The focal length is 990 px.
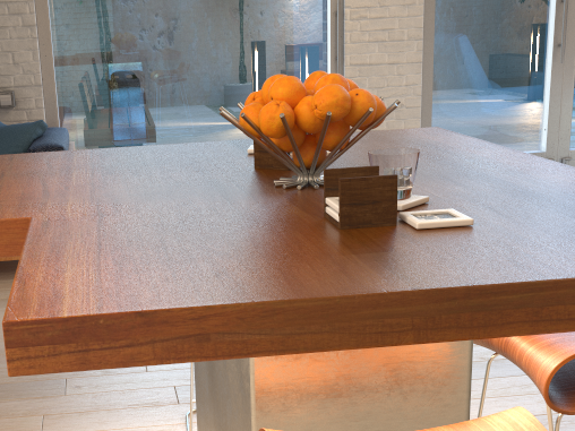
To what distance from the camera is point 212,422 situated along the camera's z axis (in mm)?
2252

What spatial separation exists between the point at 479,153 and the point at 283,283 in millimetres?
1229

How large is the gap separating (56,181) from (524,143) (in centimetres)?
559

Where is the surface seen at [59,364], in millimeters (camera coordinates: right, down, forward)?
(-280, 182, 1185)

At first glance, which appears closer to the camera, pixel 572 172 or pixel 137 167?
pixel 572 172

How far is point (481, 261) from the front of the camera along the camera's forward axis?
4.57 ft

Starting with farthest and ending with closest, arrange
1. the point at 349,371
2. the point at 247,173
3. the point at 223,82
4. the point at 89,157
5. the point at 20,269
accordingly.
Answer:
the point at 223,82
the point at 89,157
the point at 247,173
the point at 349,371
the point at 20,269

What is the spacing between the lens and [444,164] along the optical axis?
2.27m

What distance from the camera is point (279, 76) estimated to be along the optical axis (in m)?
2.03

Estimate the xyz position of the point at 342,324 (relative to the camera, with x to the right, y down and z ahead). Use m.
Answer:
(0.07, 0.14, 1.25)

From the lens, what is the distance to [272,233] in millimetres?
1615

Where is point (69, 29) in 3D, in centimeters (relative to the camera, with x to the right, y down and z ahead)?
(-144, -121, 660)

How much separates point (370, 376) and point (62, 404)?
1.97 metres

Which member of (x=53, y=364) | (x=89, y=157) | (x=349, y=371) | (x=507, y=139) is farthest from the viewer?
(x=507, y=139)

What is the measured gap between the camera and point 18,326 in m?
1.17

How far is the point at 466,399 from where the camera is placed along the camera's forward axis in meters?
1.67

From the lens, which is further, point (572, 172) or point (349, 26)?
point (349, 26)

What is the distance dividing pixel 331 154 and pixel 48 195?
0.59 metres

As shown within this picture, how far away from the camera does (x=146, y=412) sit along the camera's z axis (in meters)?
3.25

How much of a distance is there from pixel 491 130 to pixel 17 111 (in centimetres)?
330

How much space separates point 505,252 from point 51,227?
771 millimetres

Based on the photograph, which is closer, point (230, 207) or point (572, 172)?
point (230, 207)

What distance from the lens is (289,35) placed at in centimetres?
689
